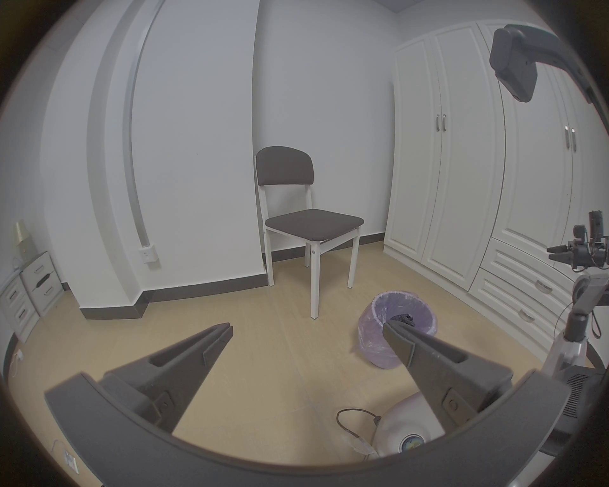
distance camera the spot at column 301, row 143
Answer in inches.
40.6 in.
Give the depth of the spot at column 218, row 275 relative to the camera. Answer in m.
0.872 m.
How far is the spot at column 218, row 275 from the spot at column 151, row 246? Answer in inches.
15.9 in.
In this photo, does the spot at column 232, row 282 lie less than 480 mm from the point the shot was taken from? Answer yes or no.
No.
